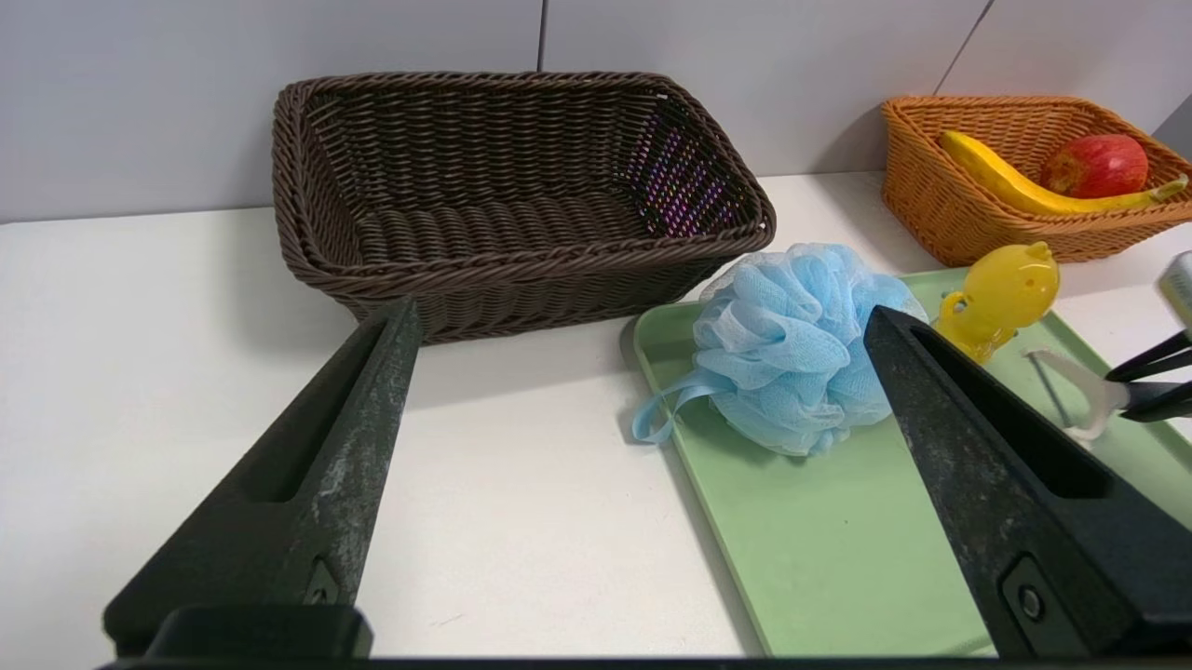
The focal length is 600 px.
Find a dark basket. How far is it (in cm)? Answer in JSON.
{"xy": [535, 198], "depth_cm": 50.0}
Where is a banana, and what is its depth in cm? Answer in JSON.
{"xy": [982, 164], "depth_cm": 57.9}
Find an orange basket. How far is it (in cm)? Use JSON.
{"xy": [954, 215], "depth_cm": 51.2}
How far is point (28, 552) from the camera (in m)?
0.287
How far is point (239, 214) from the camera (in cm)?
45.6
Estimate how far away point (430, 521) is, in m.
0.326
